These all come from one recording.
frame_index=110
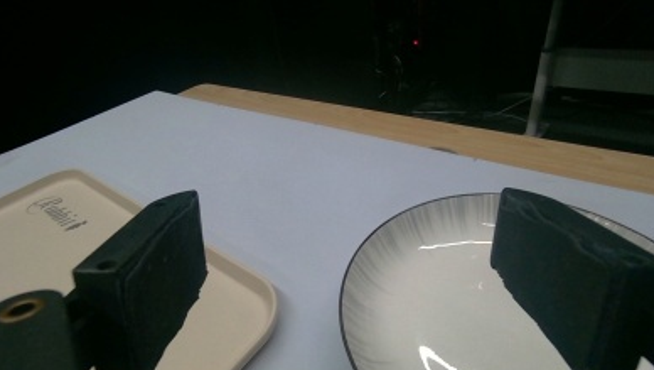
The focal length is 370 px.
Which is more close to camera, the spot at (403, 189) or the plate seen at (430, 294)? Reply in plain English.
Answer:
In the comparison between the spot at (403, 189) and the plate seen at (430, 294), the closer to the camera is the plate seen at (430, 294).
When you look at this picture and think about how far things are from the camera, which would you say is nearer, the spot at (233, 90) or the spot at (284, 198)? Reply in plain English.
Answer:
Between the spot at (233, 90) and the spot at (284, 198), the lens is nearest to the spot at (284, 198).
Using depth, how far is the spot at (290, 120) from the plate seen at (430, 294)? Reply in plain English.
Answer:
Straight-line distance, the spot at (290, 120) to the plate seen at (430, 294): 31.7 cm.
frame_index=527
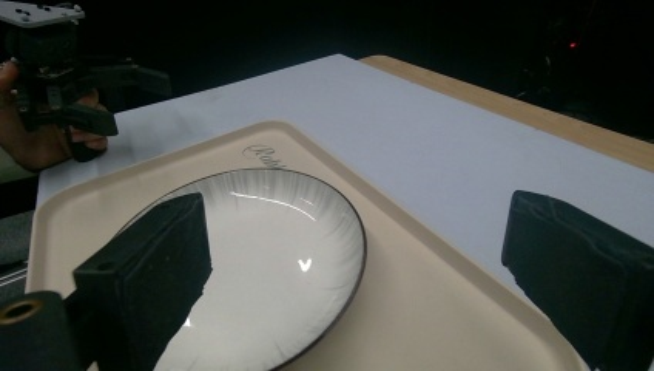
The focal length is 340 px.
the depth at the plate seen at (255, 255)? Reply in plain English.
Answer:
The plate seen at (255, 255) is at a depth of 26.2 cm.
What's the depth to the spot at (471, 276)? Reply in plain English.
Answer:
Along the camera's viewing axis, the spot at (471, 276) is 22.8 cm out.
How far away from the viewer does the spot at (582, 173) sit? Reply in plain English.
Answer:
Relative to the camera, the spot at (582, 173) sits at a depth of 31.4 cm.
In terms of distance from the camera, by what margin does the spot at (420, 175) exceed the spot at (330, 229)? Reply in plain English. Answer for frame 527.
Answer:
From the viewpoint, the spot at (420, 175) is farther than the spot at (330, 229) by approximately 5.6 cm.
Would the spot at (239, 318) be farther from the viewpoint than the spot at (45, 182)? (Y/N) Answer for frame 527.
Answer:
N
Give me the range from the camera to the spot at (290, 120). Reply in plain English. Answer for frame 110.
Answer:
The spot at (290, 120) sits 48.3 cm from the camera.
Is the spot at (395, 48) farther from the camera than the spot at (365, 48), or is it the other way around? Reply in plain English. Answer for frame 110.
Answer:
Ranking the spot at (395, 48) and the spot at (365, 48) by depth, the farther comes out as the spot at (395, 48).
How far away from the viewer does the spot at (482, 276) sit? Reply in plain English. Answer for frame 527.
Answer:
The spot at (482, 276) lies at roughly 22.2 cm from the camera.
